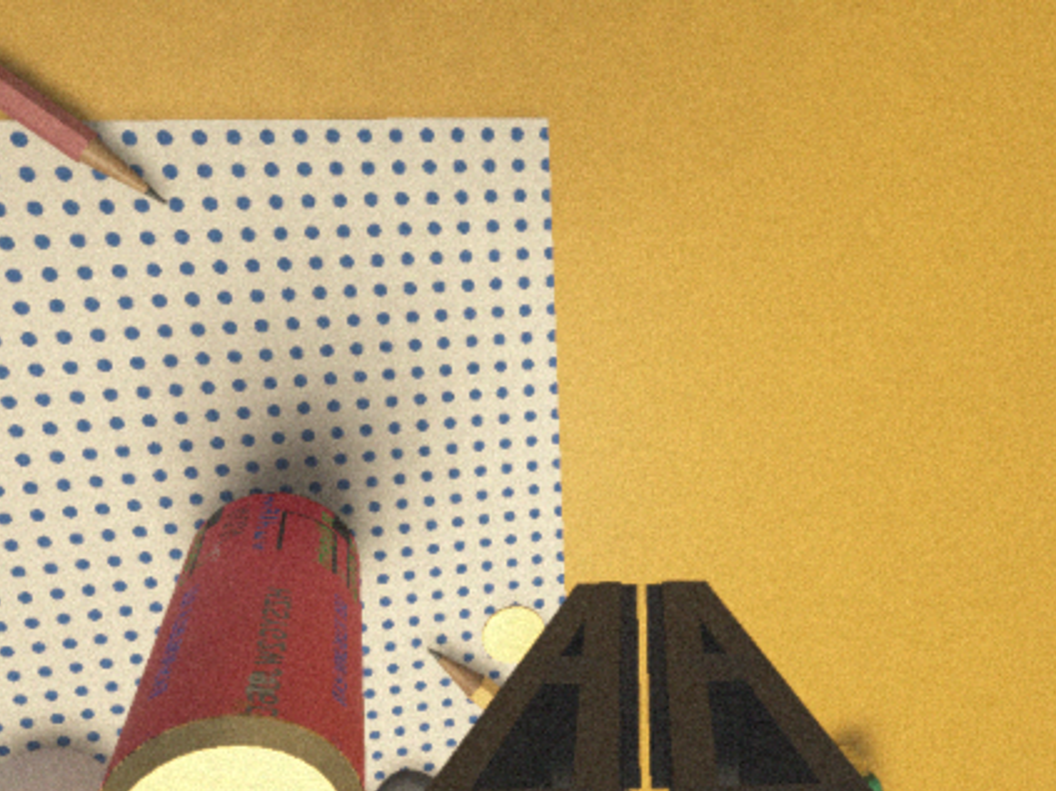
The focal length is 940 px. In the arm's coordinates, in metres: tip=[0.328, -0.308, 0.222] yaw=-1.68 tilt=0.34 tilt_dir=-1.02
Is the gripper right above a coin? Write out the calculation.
Coin: pixel (510, 632)
Going straight down, the gripper lands at: (450, 294)
Error right in the image ≈ 0.010 m
Error up in the image ≈ -0.124 m
Image right, in the arm's axes = (cos(yaw), sin(yaw)) = (cos(-1.68), sin(-1.68)) = (-0.109, -0.994)
Image up, in the arm's axes = (-sin(yaw), cos(yaw)) = (0.994, -0.109)
Move = error right × image right + error up × image up = 0.010 × (-0.109, -0.994) + (-0.124) × (0.994, -0.109) = (-0.124, 0.004) m
Target = tip + move = (0.328, -0.308) + (-0.124, 0.004) = (0.204, -0.304) m
Length of the move = √((-0.124)² + 0.004²) = 0.124 m
Lined up (within 0.02 m)? 0.124 ≥ 0.02, so no
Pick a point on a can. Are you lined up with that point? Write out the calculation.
Can: pixel (243, 724)
Going straight down, the gripper lands at: (450, 294)
Error right in the image ≈ -0.060 m
Error up in the image ≈ -0.059 m
Image right, in the arm's axes = (cos(yaw), sin(yaw)) = (cos(-1.68), sin(-1.68)) = (-0.109, -0.994)
Image up, in the arm's axes = (-sin(yaw), cos(yaw)) = (0.994, -0.109)
Move = error right × image right + error up × image up = -0.060 × (-0.109, -0.994) + (-0.059) × (0.994, -0.109) = (-0.052, 0.066) m
Target = tip + move = (0.328, -0.308) + (-0.052, 0.066) = (0.276, -0.242) m
Length of the move = √((-0.052)² + 0.066²) = 0.084 m
Lined up (within 0.02 m)? 0.084 ≥ 0.02, so no
